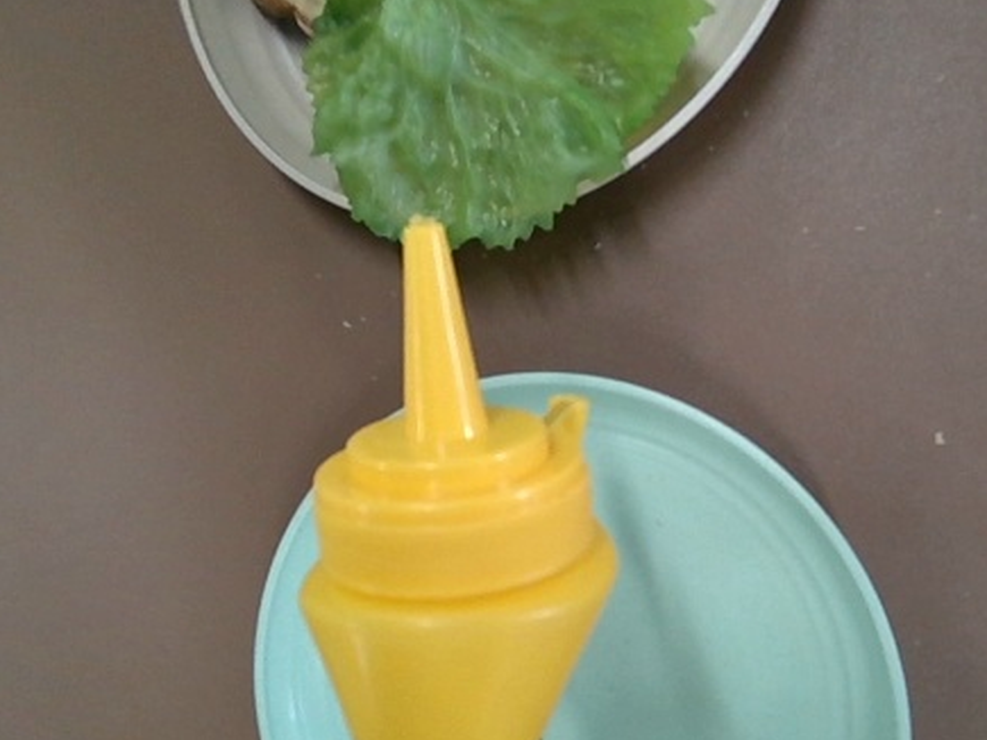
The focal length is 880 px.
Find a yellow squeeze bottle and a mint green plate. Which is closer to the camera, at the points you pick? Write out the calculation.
Yellow squeeze bottle: pixel (459, 586), depth: about 11.4 cm
Mint green plate: pixel (731, 722), depth: about 25.9 cm
Compare the depths: 11.4 < 25.9
Closer to the camera: yellow squeeze bottle
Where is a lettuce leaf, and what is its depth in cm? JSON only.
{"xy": [488, 55], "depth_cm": 23.4}
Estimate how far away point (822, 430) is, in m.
0.250
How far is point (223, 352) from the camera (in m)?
0.313
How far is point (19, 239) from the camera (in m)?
0.339
